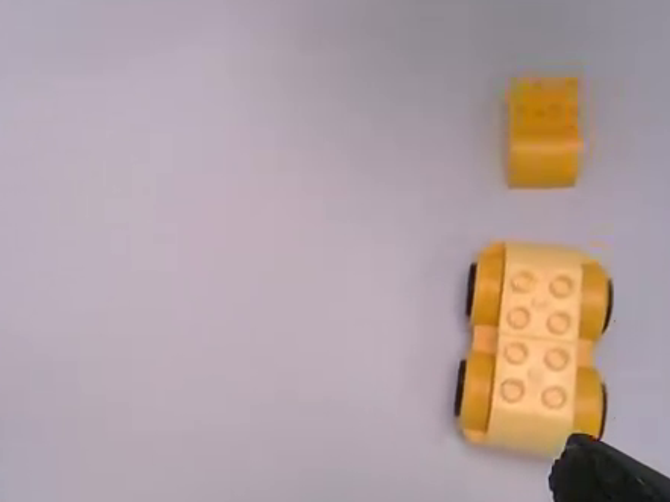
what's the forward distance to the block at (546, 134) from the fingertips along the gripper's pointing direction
around 21.9 cm
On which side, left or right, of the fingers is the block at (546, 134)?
right
